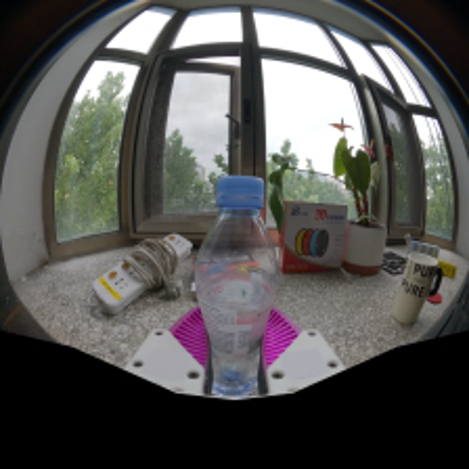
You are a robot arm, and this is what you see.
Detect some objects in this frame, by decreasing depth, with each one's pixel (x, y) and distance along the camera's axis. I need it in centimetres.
filament box: [313, 239], 50.0 cm
green potted plant: [275, 199], 45.4 cm
white plant pot: [365, 246], 44.0 cm
green potted plant: [365, 239], 43.8 cm
white power strip: [118, 287], 30.0 cm

